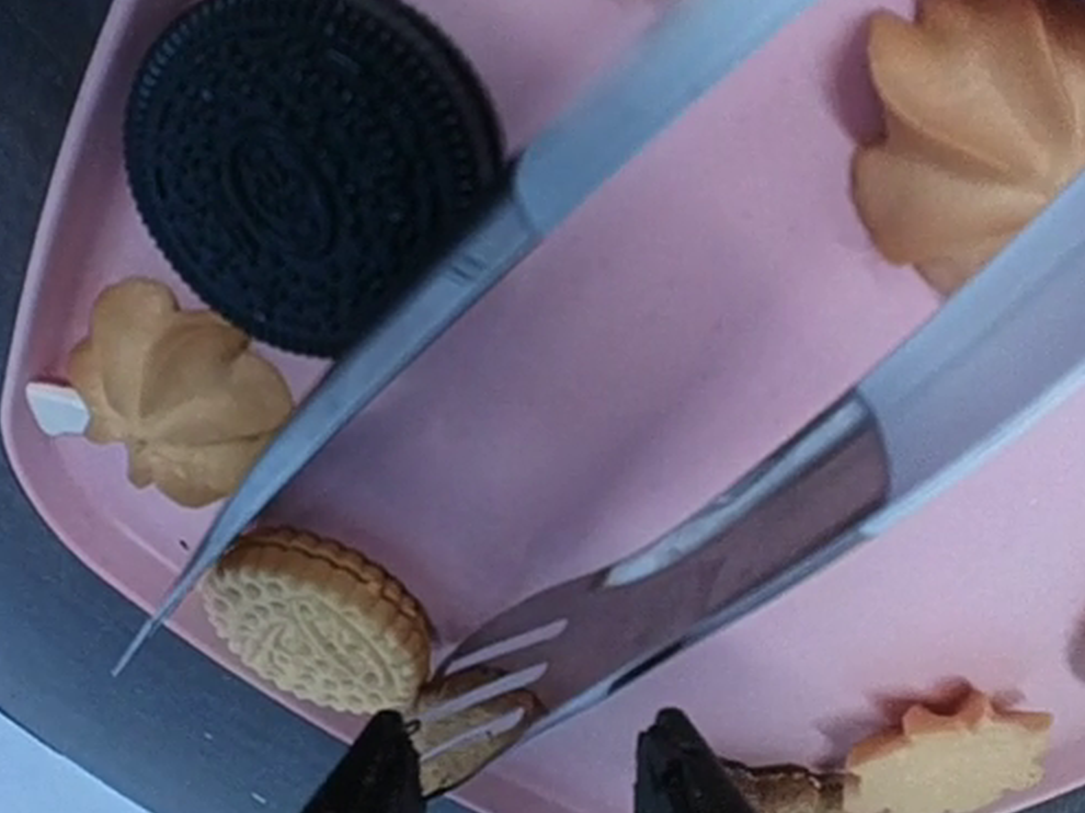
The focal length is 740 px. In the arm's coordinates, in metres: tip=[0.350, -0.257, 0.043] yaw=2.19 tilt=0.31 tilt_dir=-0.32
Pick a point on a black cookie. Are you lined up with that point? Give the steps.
Black cookie: pixel (310, 163)
Spot straight below the gripper: (568, 610)
Gap right in the image ≈ -0.031 m
Gap up in the image ≈ 0.071 m
Image right, in the arm's axes = (cos(yaw), sin(yaw)) = (cos(2.19), sin(2.19)) = (-0.580, 0.814)
Image up, in the arm's axes = (-sin(yaw), cos(yaw)) = (-0.814, -0.580)
Move = gap right · image right + gap up · image up = -0.031 · (-0.580, 0.814) + 0.071 · (-0.814, -0.580) = (-0.040, -0.066) m
Goal = tip + move = (0.350, -0.257) + (-0.040, -0.066) = (0.310, -0.323) m
Distance to move = √((-0.040)² + (-0.066)²) = 0.077 m
Lined up (within 0.02 m)? 0.077 ≥ 0.02, so no
